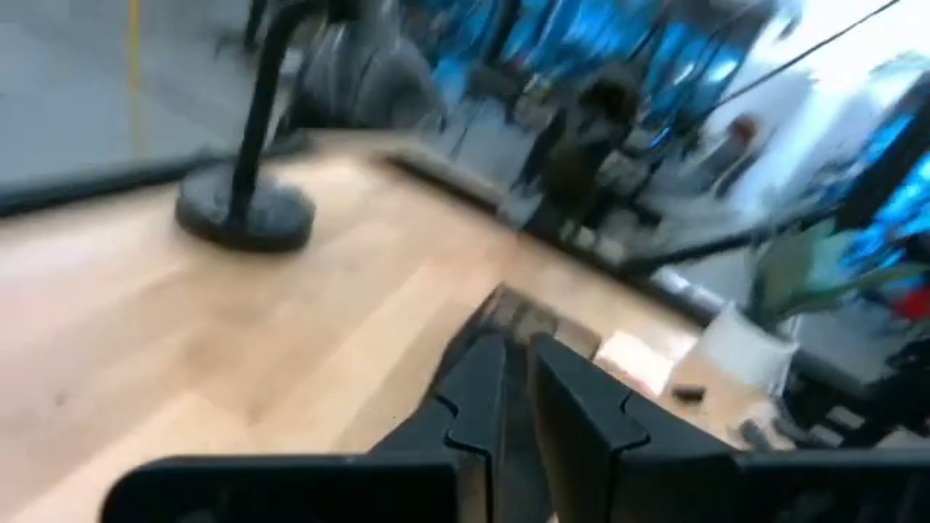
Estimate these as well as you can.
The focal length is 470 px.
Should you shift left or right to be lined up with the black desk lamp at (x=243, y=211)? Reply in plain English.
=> The black desk lamp at (x=243, y=211) lies to the gripper's left.
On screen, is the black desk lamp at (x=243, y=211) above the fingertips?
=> Yes.
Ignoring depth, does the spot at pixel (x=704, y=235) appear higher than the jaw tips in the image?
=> Yes.
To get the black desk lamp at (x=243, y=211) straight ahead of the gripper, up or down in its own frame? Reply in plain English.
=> In the gripper's frame, the vertical direction toward the black desk lamp at (x=243, y=211) is down.
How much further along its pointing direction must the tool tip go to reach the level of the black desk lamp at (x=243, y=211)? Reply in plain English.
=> Along where the gripper points, the separation between its tips and the black desk lamp at (x=243, y=211) is 33.8 cm.
